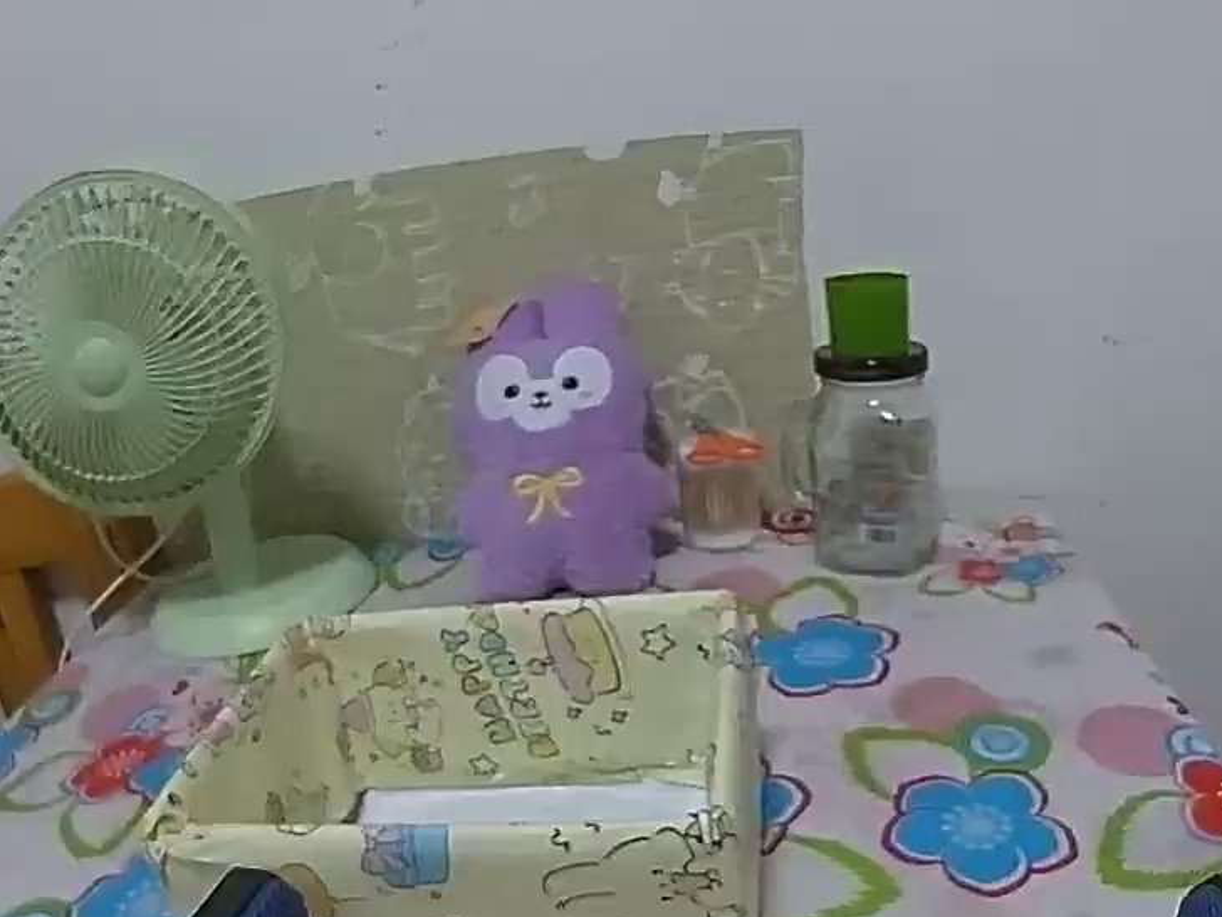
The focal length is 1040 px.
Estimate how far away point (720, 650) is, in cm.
37.4
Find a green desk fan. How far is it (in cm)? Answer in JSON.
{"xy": [130, 299], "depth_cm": 49.6}
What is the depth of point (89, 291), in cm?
48.9
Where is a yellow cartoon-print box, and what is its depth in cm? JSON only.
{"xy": [502, 860], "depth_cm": 28.5}
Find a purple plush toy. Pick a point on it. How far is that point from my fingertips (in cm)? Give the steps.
Where the fingertips would meet: pixel (751, 868), depth: about 12.9 cm
Purple plush toy: pixel (549, 407), depth: about 65.6 cm
Ahead = object depth - fingertip depth = 65.6 - 12.9 = 52.7 cm
Right of the fingertips: about -12.6 cm
Down from the fingertips: about -15.0 cm
Straight-line distance = sqrt(ahead^2 + right^2 + down^2) = sqrt(52.7^2 + (-12.6)^2 + (-15.0)^2) = 56.2 cm
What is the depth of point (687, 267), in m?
0.72
